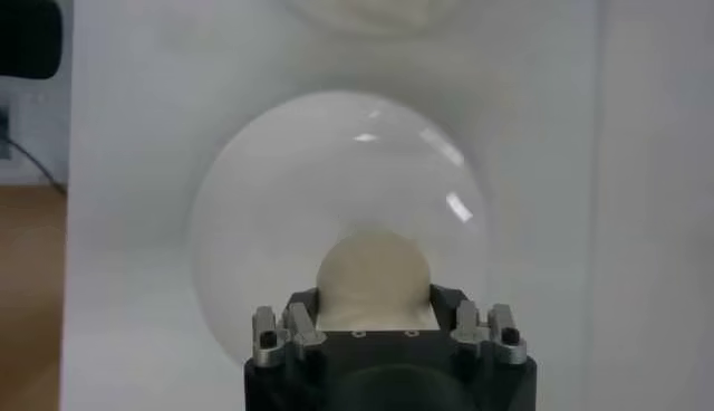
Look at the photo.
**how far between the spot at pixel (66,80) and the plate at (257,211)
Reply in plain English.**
It comes to 69.3 centimetres.

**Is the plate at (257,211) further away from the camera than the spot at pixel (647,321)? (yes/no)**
No

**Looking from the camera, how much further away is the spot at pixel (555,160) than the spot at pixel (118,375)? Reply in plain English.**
Something like 11.2 centimetres.

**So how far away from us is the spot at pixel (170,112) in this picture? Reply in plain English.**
Roughly 35.5 centimetres from the viewpoint.

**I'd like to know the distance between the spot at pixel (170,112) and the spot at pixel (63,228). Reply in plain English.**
80.9 centimetres

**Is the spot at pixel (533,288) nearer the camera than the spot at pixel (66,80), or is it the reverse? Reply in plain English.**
The spot at pixel (533,288), I think.

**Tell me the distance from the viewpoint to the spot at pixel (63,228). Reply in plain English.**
Close to 91.7 centimetres.

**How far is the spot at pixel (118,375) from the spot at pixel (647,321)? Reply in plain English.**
Estimated: 64.1 centimetres.

